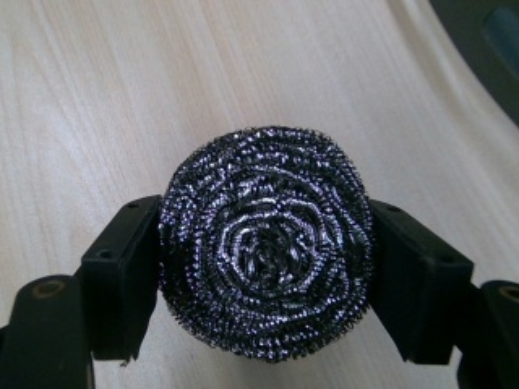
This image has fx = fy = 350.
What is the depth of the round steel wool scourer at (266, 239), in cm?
6.9
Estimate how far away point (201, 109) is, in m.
0.141
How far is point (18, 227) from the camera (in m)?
0.139
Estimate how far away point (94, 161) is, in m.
0.141
